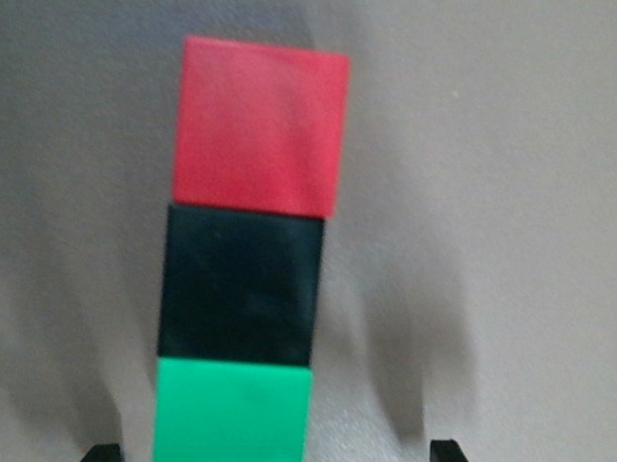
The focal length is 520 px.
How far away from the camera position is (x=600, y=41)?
153mm

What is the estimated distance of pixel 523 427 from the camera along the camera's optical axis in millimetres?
158

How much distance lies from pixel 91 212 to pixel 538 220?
0.420ft

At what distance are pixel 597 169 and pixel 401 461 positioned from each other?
10.5cm

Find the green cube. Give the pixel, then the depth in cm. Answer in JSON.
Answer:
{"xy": [231, 437], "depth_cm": 11.8}

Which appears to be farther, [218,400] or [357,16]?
[357,16]

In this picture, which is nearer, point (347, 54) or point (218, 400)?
point (218, 400)

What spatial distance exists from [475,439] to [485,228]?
65 mm

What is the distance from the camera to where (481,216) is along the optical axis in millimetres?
153

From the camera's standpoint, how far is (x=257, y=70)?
0.375 ft

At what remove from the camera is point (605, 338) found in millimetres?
159

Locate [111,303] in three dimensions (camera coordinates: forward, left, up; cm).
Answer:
(14.5, 5.5, -2.0)

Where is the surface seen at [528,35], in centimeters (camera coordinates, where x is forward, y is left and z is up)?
(15.1, -6.3, 5.6)

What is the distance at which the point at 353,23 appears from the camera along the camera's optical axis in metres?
0.146

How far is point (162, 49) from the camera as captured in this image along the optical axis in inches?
5.60

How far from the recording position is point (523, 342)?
156 millimetres

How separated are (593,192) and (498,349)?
0.055 metres

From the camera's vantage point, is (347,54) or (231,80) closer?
(231,80)
